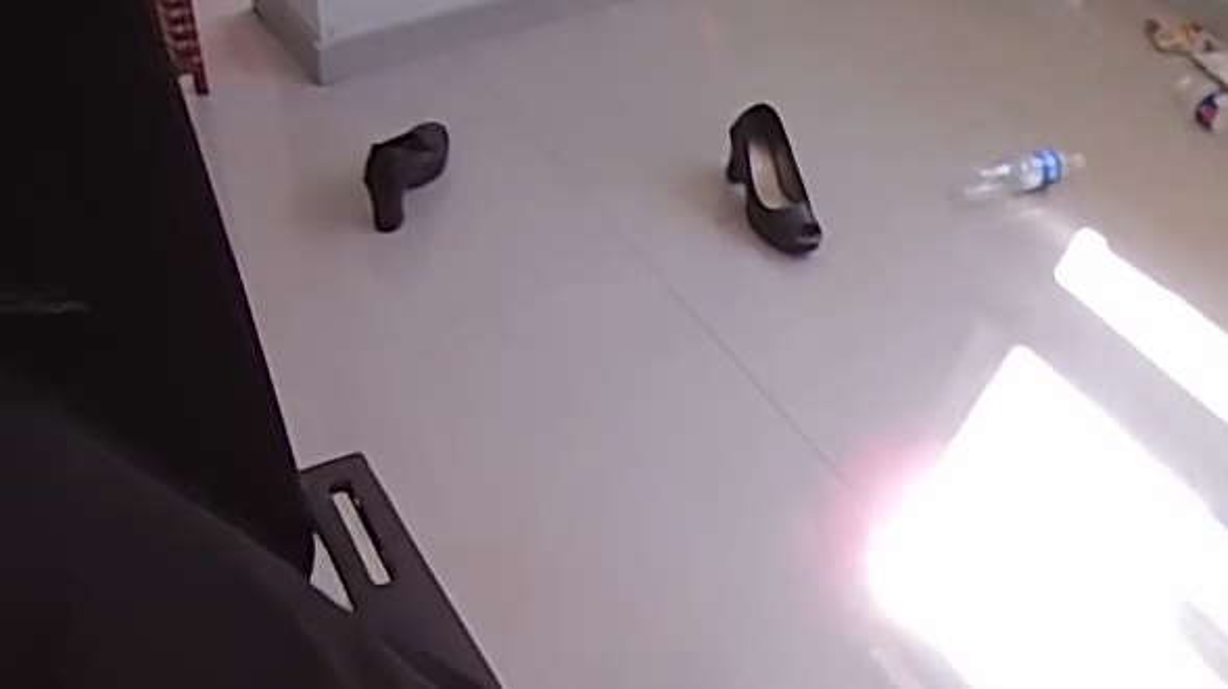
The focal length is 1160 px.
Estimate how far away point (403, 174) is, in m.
1.794
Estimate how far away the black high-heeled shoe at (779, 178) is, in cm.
178.9
